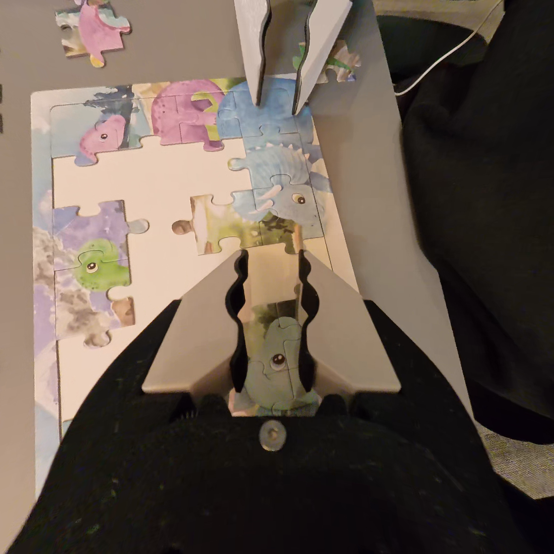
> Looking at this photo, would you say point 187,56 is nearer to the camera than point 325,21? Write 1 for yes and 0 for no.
0
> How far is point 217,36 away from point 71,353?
28.0 centimetres
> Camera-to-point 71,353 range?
14.7 centimetres
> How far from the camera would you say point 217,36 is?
20.7 centimetres
